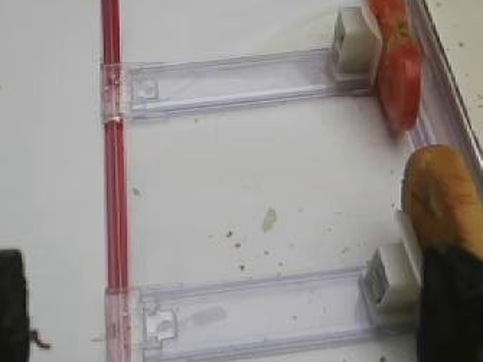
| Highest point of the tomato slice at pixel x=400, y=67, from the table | 2.1 inches |
